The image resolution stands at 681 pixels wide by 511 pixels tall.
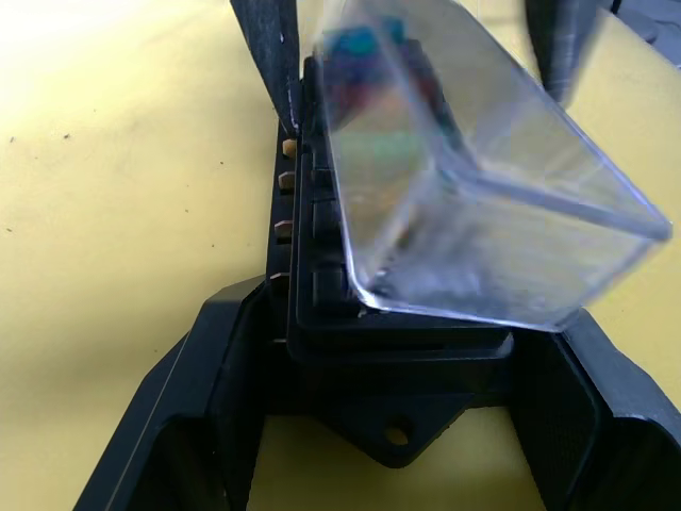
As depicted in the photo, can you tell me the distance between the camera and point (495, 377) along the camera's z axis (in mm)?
74

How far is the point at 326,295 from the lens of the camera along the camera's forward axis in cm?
6.8

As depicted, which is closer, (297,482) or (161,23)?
(297,482)

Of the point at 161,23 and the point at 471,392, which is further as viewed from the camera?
the point at 161,23

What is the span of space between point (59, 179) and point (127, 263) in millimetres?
53

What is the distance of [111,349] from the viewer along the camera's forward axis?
0.10 metres

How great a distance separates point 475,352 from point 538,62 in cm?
6.7

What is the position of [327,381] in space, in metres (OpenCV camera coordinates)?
(-0.002, 0.022, 0.071)

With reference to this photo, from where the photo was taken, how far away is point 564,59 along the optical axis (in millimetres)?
88

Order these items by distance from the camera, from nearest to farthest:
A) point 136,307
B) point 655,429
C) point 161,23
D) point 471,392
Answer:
point 655,429, point 471,392, point 136,307, point 161,23

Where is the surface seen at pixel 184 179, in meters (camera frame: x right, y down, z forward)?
(-0.049, -0.023, 0.132)

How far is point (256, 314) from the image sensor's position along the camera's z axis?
7.4cm

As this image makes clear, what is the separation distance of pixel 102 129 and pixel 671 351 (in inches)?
7.37

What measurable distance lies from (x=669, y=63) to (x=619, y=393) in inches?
6.82

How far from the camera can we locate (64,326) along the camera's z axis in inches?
3.95

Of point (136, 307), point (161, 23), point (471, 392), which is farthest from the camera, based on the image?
point (161, 23)

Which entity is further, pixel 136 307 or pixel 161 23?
pixel 161 23

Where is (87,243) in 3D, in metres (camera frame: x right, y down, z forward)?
(-0.072, -0.002, 0.118)

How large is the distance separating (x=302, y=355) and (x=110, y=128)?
5.26 inches

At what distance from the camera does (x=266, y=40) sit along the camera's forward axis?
0.09 m

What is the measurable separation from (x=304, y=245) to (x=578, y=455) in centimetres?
5.5

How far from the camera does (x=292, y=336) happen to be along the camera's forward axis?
7.0 centimetres

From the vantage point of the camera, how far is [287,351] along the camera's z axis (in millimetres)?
76
